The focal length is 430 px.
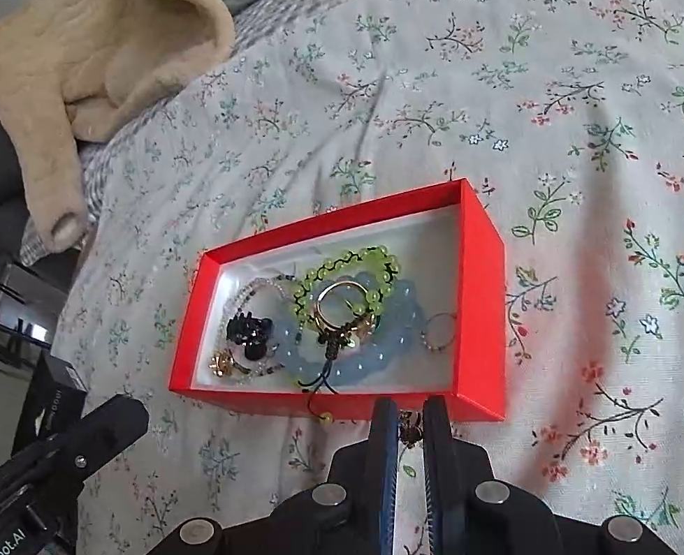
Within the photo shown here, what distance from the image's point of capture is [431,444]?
9.3 cm

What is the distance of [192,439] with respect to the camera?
0.946ft

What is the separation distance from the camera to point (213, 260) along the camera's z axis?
0.28 metres

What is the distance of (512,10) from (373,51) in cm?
14.1

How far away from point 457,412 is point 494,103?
0.21 metres

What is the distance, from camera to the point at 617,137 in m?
0.20

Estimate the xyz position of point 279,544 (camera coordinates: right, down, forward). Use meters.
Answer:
(-0.012, 0.045, 0.063)

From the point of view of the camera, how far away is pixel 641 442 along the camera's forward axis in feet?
0.44

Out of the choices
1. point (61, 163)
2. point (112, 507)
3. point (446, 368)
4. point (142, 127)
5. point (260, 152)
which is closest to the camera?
point (446, 368)

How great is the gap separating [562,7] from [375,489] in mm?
384

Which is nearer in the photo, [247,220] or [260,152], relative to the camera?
[247,220]

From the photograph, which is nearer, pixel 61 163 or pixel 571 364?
pixel 571 364

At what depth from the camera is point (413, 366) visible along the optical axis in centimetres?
16.7

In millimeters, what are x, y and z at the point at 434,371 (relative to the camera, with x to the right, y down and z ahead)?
(35, 36, 160)

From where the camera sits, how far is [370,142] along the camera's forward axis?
0.31 m

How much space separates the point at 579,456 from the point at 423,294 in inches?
3.79

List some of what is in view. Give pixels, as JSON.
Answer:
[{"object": "small dark trinket", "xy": [409, 428]}]

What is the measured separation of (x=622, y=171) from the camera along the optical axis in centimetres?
18.6
